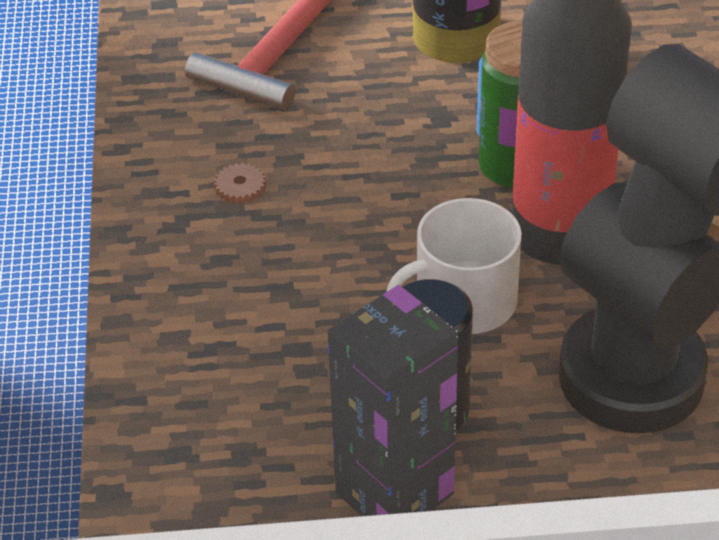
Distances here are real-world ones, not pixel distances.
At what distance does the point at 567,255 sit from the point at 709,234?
0.871ft

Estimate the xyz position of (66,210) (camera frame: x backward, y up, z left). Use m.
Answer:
(-2.723, 0.090, 0.445)

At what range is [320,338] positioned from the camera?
5.010ft

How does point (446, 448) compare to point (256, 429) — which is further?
point (256, 429)

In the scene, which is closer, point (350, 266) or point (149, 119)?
point (350, 266)

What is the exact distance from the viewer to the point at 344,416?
1.327 m

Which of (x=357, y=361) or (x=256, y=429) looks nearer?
(x=357, y=361)

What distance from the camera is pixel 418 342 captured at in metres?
1.266

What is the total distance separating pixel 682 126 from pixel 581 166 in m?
0.224

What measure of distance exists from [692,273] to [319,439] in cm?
33.0

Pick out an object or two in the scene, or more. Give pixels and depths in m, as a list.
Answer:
- box (393, 406): 1.269 m
- mug (470, 246): 1.570 m

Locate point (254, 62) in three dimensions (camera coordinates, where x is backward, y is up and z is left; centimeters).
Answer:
(-175.5, 20.2, 10.3)

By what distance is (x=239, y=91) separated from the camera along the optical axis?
1.742 metres

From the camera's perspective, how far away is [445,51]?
1780 millimetres

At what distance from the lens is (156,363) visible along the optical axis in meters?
1.511

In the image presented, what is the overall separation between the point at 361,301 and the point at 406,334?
287mm

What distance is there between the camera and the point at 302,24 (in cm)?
181.0

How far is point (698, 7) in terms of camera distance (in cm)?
184.3
